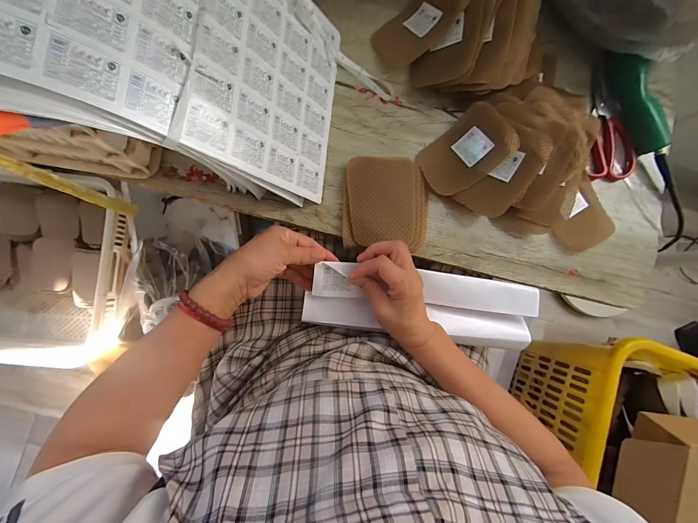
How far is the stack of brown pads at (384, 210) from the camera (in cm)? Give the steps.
Edges: (410, 159), (410, 252)
Real size ≈ 12.9 cm
Apparent size = 252 − 159 = 93 px
Focal length ≈ 300 px
Distance from the camera = focal length × real size ÷ apparent size = 300 × 12.9 ÷ 93 = 41.6 cm
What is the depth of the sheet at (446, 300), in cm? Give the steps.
Edges: (312, 285), (536, 316)
Real size ≈ 30.8 cm
Apparent size = √((536 − 312)² + (316 − 285)²) = 226 px
Distance from the camera = focal length × real size ÷ apparent size = 300 × 30.8 ÷ 226 = 40.9 cm
